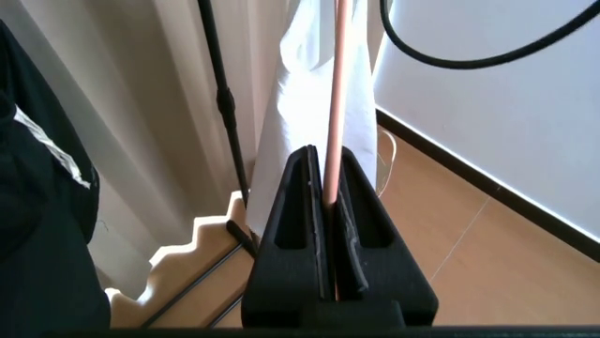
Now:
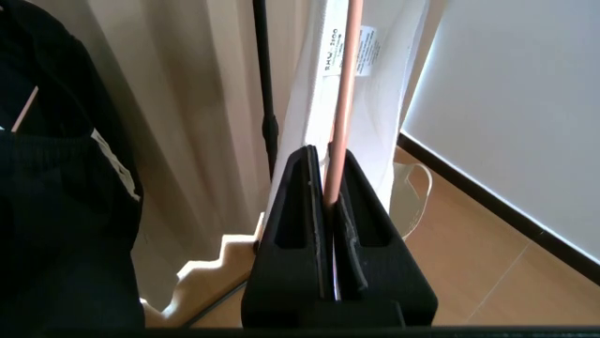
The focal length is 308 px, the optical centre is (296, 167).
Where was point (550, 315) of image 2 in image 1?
[507, 261]
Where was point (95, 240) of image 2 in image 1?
[36, 232]
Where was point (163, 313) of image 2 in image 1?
[138, 300]
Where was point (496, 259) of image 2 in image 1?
[459, 216]
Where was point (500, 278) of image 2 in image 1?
[463, 233]
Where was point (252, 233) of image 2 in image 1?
[225, 213]
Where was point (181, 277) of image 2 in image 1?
[154, 264]
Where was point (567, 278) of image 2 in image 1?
[521, 226]
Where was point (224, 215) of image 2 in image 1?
[193, 198]
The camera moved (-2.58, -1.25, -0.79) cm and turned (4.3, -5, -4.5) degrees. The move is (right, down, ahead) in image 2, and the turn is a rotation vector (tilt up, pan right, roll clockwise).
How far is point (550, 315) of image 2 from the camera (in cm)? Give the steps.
In image 1: (507, 261)
Lens distortion: small
Without the rotation = (507, 261) rotated by (-4.3, 5, 4.5) degrees = (546, 314)
Disparity in x = 546 − 550 = -4 px, too small to triangulate
Estimated depth ≈ 112.2 cm
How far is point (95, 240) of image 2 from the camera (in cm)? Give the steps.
In image 1: (36, 232)
Lens distortion: small
Without the rotation = (36, 232) rotated by (-4.3, 5, 4.5) degrees = (71, 233)
Disparity in x = 71 − 95 = -24 px
Pixels from centre = 71 − 296 = -225 px
Depth = (focal length × move right − pixels from centre × move ahead) / disparity = (308 × (-2.58) − (-225) × (-0.79)) / (-24) = (-794.64 − 177.75) / (-24) = -972.39 / (-24) = 40.5 cm
